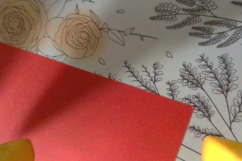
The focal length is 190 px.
How far ahead along the tool axis is the sheet located at (85, 129) from the TCP?
around 2.0 cm
In image terms, is the sheet located at (85, 129) left of the end effector? True or false?
true
